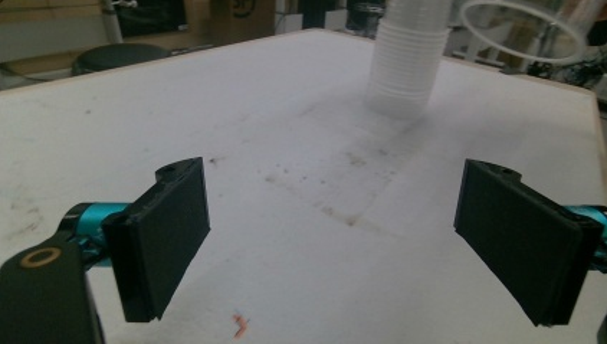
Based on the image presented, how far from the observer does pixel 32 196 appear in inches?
7.92

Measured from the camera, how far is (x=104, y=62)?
965 millimetres

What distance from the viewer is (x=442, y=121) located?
0.343m

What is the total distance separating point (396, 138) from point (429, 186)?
0.073 m

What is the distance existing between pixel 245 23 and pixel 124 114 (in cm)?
223.5

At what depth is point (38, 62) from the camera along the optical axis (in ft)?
4.778

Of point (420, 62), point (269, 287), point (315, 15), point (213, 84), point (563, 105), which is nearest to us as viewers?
point (269, 287)

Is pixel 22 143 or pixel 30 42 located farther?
pixel 30 42

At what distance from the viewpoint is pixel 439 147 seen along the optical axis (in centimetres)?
29.5

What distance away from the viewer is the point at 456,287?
17.0 cm

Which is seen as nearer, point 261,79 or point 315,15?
point 261,79

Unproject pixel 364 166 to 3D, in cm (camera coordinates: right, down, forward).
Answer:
(5.1, -0.5, 25.9)

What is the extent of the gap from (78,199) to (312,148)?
176mm

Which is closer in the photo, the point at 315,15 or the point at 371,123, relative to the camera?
the point at 371,123

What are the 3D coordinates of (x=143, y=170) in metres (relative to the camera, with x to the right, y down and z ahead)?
(-0.120, -0.001, 0.232)

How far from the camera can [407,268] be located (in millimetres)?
178

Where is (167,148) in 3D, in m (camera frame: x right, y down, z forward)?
(-0.113, -0.019, 0.259)

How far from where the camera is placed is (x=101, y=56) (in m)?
0.987

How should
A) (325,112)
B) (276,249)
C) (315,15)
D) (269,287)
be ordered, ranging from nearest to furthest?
(269,287), (276,249), (325,112), (315,15)

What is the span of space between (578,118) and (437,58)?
0.227 metres

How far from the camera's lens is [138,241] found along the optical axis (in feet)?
0.198

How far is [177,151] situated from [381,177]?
167mm

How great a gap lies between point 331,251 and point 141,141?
0.189 meters
